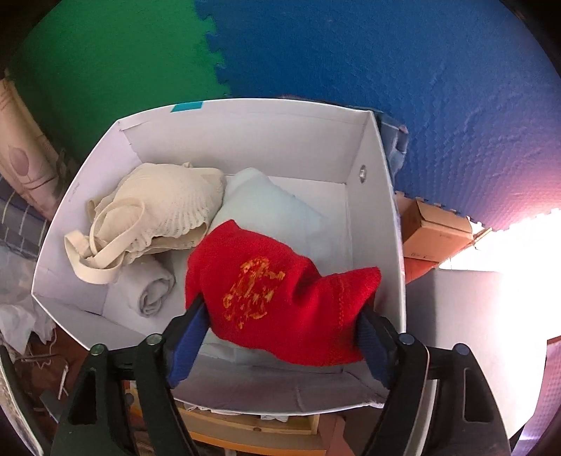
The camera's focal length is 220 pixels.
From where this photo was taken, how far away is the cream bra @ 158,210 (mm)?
About 153 mm.
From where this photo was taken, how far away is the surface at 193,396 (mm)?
About 78 mm.
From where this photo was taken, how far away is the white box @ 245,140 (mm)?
About 208 mm.
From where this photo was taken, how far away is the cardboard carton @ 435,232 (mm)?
About 521 mm.
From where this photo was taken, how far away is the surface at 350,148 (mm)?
About 197 mm.
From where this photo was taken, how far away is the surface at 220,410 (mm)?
About 70 mm.
